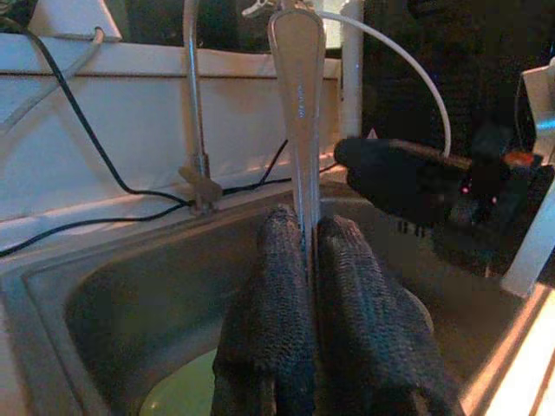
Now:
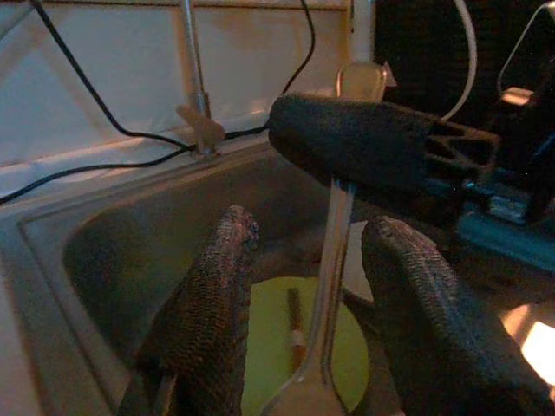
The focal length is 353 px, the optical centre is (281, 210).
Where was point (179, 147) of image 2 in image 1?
[178, 203]
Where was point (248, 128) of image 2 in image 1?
[245, 184]
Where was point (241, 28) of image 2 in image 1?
[240, 95]
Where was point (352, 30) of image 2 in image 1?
[342, 99]
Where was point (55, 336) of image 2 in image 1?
[56, 392]
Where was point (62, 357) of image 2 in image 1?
[63, 413]
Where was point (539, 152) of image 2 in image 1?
moved
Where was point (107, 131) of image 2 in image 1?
[111, 187]
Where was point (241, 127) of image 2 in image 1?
[238, 184]
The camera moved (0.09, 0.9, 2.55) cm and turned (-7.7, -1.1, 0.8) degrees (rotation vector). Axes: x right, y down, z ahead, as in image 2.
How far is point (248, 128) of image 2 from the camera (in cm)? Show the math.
Same point in image 1: (245, 184)
Lens distortion: small
Without the rotation = (245, 184) rotated by (7.7, 1.1, -0.8) degrees = (251, 136)
Shift in y = 136 - 128 = 8 px, too small to triangulate
Depth by eye ~ 60.1 cm
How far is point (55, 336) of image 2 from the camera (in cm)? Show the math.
Same point in image 1: (56, 392)
Lens distortion: small
Without the rotation = (56, 392) rotated by (7.7, 1.1, -0.8) degrees = (80, 337)
Shift in x = 80 - 55 = 25 px
Pixels from centre = 80 - 281 = -201 px
Depth = (focal length * move right - pixels from centre * move ahead) / shift = (353 * 0.09 - (-201) * 2.55) / 25 = (31.77 - (-512.55)) / 25 = 544.32 / 25 = 21.8 cm
